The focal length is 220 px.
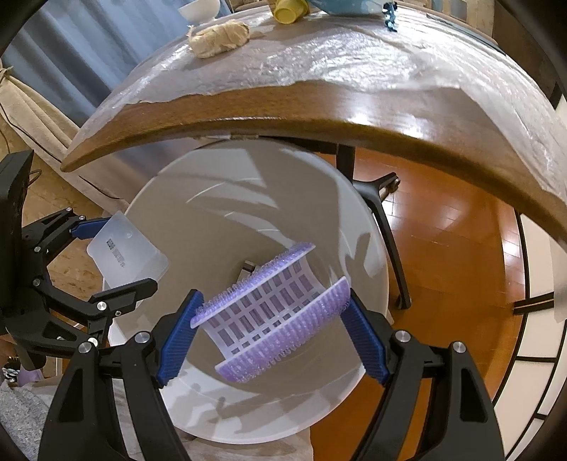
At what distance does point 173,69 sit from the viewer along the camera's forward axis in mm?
155

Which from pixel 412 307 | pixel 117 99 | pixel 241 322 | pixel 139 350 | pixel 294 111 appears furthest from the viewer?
pixel 412 307

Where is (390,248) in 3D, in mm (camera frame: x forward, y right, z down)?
(733, 438, 32)

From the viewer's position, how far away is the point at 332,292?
0.095m

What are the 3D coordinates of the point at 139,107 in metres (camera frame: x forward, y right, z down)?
(0.138, -0.117, -0.115)

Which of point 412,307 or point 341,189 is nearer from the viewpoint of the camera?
point 341,189

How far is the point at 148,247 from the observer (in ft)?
0.464

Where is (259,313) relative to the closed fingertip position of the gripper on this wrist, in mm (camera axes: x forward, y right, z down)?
(-23, -8, 1)

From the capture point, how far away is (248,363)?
0.274 ft

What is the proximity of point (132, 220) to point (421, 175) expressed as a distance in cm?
126.1

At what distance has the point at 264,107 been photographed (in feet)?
0.293

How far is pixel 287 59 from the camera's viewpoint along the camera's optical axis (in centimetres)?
10.4

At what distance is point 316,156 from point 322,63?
0.228 feet

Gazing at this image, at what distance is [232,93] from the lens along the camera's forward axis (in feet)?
0.333

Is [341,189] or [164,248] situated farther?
[164,248]

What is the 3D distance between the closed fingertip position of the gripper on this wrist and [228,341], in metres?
0.040

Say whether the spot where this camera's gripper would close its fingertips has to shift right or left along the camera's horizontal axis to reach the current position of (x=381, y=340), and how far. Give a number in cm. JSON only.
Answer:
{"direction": "right", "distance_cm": 4.0}

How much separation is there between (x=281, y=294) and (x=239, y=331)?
0.097 feet

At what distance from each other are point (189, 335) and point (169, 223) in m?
0.172

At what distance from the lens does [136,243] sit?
142 millimetres

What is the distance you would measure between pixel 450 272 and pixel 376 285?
98.4cm

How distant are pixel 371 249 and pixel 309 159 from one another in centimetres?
7.9

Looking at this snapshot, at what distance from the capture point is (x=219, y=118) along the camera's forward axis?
3.76 inches

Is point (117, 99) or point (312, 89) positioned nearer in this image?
point (312, 89)

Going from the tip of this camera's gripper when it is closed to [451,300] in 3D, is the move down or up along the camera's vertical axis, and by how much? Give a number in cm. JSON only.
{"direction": "down", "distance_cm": 24.0}

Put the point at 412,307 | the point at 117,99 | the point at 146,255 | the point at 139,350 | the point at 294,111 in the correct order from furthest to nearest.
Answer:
the point at 412,307 > the point at 117,99 > the point at 146,255 > the point at 294,111 > the point at 139,350

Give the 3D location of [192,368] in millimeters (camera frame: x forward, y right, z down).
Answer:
(209, -93, 149)
